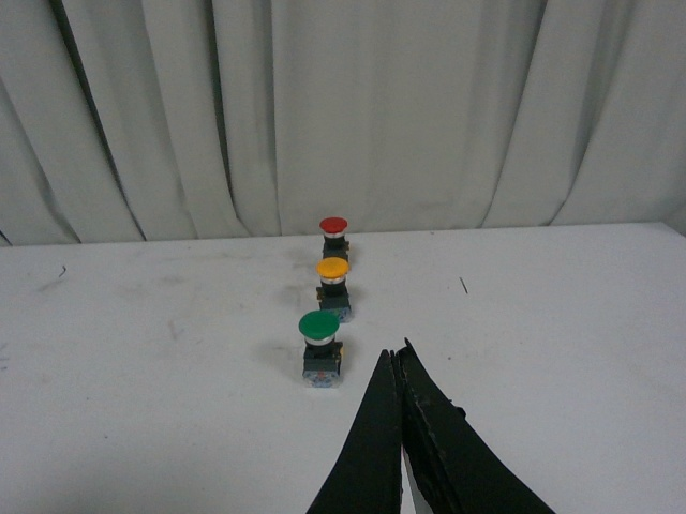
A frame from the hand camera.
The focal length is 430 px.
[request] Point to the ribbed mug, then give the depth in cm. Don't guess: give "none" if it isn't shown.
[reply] none
[request] Give a pixel on the yellow button, and its distance along the optical axis in cm. Don't guess: give "none" if it isn't shown.
[reply] 333,283, 47.8 centimeters
